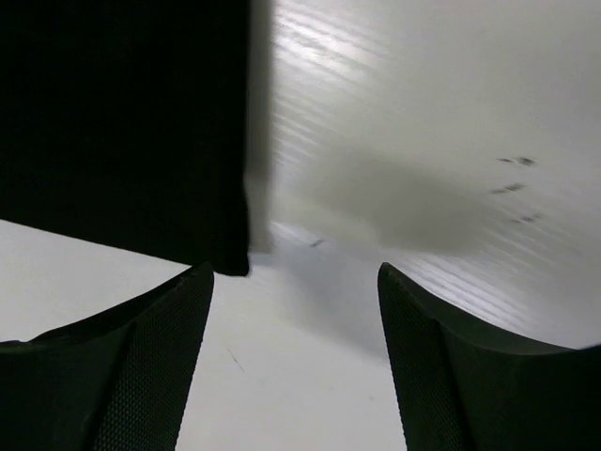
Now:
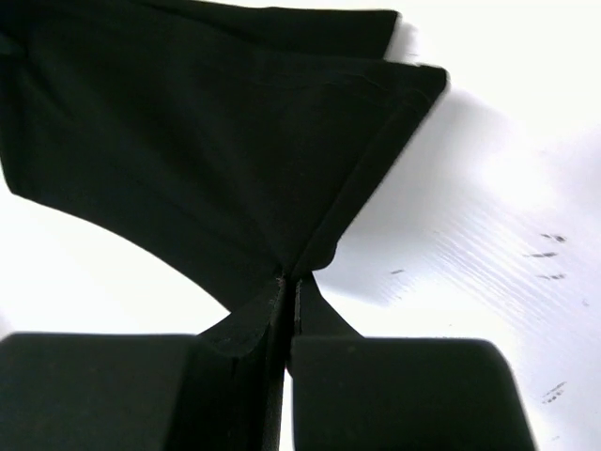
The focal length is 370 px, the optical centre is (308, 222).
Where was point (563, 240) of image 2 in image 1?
[531, 162]
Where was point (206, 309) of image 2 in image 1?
hidden
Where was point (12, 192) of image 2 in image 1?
out of view
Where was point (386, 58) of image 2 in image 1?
out of view
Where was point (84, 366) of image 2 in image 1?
on the gripper
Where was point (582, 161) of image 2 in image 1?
[541, 32]
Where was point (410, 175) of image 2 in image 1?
[304, 107]
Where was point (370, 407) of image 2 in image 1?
on the gripper
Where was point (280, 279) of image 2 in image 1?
on the gripper
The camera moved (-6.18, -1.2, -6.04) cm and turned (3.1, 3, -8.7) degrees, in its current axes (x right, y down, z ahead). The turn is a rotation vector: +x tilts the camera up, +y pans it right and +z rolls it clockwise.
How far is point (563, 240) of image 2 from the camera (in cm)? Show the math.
In image 1: (531, 162)
Lens distortion: small
Corrected for the turn = (531, 162) rotated by (-3.1, -3, 8.7) degrees = (509, 215)
Parallax in x = 509 − 563 = -54 px
Pixels from centre = 509 − 308 = 201 px
Depth = (focal length × move right − pixels from centre × move ahead) / parallax = (370 × (-6.18) − 201 × (-6.04)) / (-54) = (-2286.6 − (-1214.04)) / (-54) = -1072.56 / (-54) = 19.9 cm
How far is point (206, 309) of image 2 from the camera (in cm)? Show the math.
In image 1: hidden, so can't triangulate
Depth ≈ 28.7 cm
